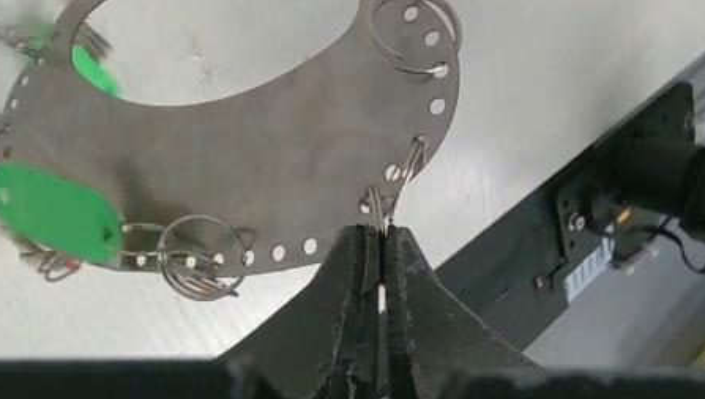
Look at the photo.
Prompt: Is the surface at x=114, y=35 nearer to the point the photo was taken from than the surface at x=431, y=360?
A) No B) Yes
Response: A) No

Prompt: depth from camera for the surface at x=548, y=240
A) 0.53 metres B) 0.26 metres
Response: A) 0.53 metres

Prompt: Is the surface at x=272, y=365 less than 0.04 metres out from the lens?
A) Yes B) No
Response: B) No

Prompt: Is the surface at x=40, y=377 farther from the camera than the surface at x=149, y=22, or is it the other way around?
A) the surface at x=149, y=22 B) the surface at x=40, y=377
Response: A) the surface at x=149, y=22

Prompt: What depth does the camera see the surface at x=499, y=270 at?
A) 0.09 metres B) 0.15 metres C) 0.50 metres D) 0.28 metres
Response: C) 0.50 metres

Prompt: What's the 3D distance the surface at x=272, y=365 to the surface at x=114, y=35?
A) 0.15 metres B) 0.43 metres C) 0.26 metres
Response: C) 0.26 metres

